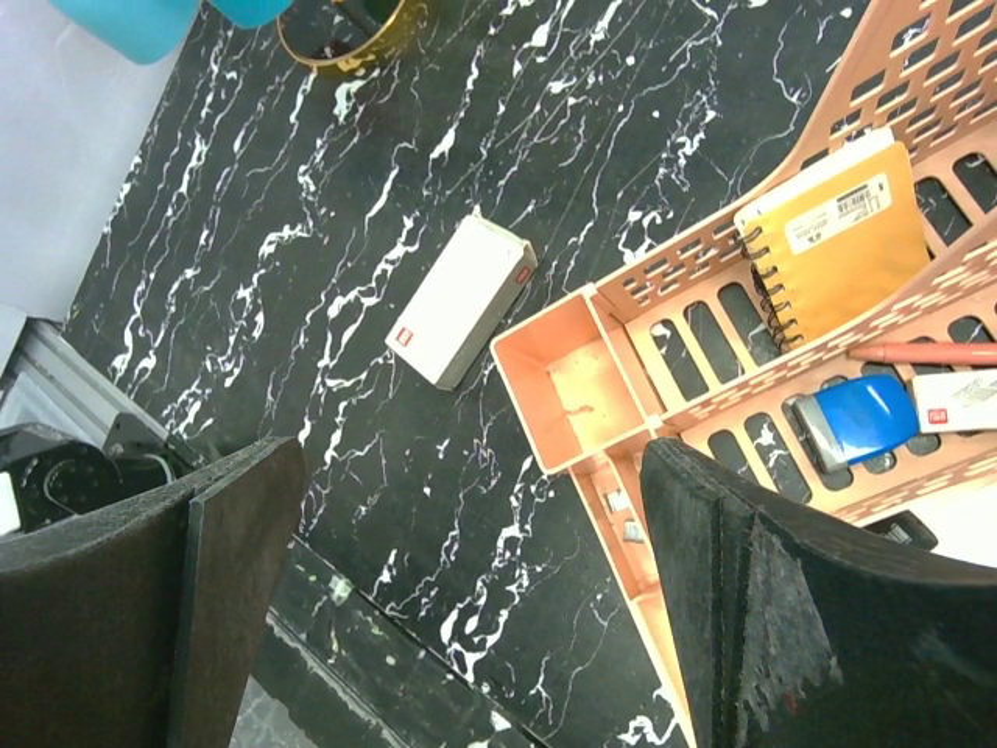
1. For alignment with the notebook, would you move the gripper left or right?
right
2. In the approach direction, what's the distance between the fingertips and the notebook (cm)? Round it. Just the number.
17
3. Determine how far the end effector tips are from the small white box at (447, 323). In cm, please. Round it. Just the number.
29
